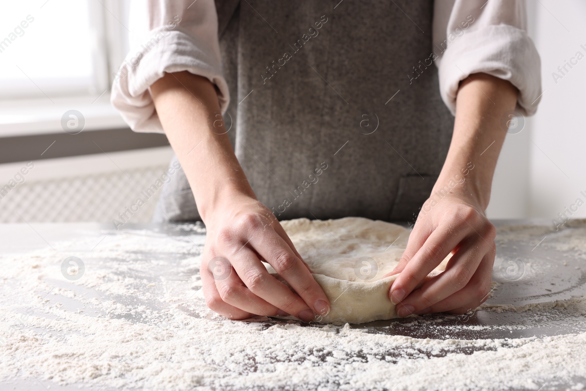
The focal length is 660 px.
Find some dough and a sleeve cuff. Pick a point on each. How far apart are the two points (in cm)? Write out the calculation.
Dough: pixel (351, 263), depth ≈ 75.1 cm
Sleeve cuff: pixel (155, 68), depth ≈ 78.4 cm
Difference across the image ≈ 32.5 cm
Depth difference = 78.4 − 75.1 = 3.3 cm
Total distance = √(difference across the image² + depth difference²) = √(32.5² + 3.3²) = 32.7 cm
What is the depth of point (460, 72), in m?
0.824
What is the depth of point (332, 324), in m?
0.655
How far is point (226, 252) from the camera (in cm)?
66.0
